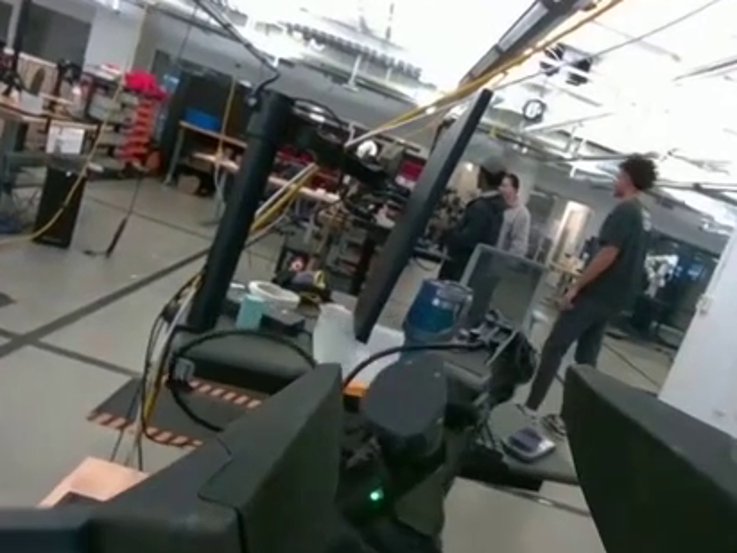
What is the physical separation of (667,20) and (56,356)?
4209mm

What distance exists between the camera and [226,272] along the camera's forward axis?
0.93m

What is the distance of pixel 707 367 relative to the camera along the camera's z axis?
3.63 m

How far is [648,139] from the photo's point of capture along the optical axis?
4.65m

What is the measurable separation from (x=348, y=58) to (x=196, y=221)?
83.67 inches

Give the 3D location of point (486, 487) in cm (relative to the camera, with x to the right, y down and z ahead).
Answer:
(56.9, 100.9, 272.9)

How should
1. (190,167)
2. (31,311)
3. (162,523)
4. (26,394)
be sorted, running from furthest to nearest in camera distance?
(190,167) → (31,311) → (26,394) → (162,523)

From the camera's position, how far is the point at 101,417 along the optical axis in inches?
91.71

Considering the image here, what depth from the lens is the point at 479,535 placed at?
91.88 inches

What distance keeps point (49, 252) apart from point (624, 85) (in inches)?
176.08

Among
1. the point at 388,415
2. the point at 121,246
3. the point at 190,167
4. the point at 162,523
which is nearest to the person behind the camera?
the point at 162,523

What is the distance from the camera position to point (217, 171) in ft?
18.62

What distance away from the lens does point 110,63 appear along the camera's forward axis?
5.12 metres

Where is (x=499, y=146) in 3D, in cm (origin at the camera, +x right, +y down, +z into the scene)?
(117.7, -116.1, 515.8)

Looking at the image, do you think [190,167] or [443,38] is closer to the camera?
[443,38]

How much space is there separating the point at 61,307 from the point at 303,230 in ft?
5.52

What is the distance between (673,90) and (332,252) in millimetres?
3027

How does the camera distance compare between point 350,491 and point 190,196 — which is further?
point 190,196

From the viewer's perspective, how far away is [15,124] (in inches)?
156.41

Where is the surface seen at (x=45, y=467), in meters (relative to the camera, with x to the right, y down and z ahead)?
(-1.059, 0.630, 1.953)

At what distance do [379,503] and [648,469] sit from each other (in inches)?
16.29

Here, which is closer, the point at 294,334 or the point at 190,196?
the point at 294,334

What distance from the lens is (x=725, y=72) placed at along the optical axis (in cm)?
389.6
